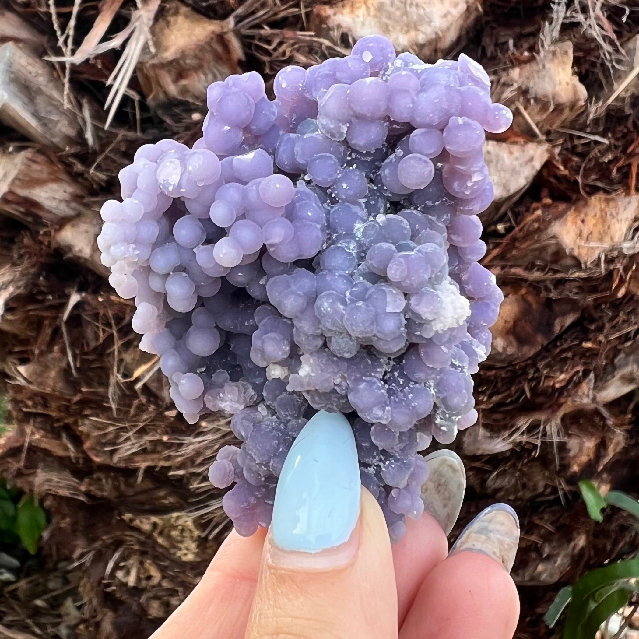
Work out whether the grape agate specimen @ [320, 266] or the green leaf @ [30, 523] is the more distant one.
The green leaf.

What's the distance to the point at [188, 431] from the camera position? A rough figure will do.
24 cm.

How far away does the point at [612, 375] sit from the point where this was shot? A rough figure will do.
24 cm.

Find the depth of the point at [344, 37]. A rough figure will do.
20 cm.

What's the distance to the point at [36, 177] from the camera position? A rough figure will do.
21 cm.

